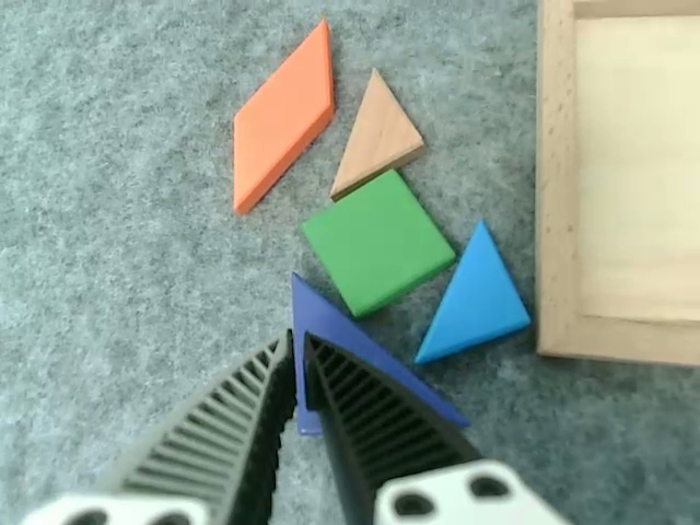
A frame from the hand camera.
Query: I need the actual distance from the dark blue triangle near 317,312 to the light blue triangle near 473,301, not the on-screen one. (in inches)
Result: 1.7
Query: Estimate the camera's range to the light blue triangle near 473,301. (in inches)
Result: 5.4
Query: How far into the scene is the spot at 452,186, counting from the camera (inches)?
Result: 6.4
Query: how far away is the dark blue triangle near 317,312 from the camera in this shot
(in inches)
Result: 5.4
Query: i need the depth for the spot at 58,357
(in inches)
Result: 6.4
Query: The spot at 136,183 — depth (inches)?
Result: 7.0
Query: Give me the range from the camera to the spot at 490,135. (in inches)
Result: 6.5
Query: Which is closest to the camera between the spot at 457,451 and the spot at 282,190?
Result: spot at 457,451
